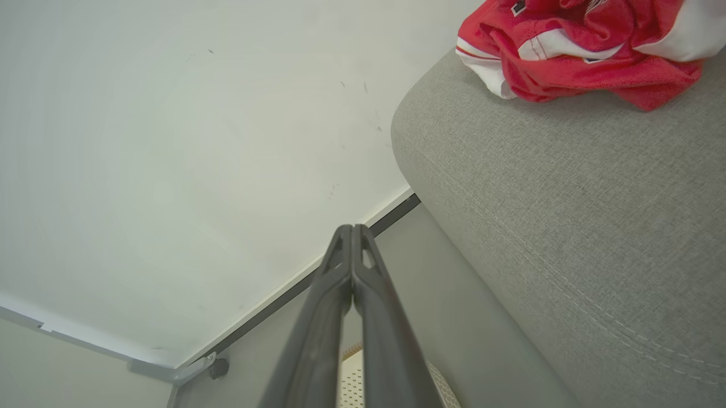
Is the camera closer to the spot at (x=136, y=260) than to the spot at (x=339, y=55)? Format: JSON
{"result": false}
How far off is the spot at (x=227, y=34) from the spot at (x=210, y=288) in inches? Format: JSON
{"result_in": 26.3}
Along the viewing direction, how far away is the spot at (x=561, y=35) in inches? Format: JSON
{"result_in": 7.0}
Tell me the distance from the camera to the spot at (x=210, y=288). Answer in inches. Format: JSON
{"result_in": 32.1}
